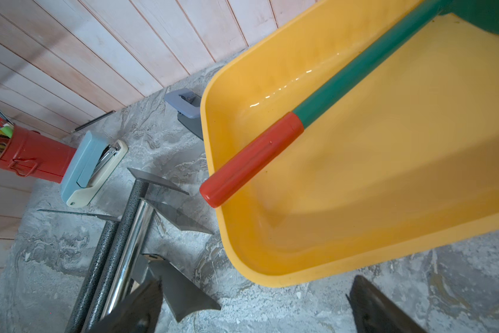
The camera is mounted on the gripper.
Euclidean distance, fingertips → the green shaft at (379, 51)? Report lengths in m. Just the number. 0.243
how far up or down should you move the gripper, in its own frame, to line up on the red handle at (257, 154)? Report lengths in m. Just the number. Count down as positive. -0.023
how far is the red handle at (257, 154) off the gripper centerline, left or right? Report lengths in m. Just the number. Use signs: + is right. -0.001
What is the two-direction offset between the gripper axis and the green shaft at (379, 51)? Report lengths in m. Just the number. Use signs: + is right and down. 0.127, -0.104
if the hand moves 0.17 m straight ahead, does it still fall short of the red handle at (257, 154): no
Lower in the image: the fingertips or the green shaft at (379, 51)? the fingertips
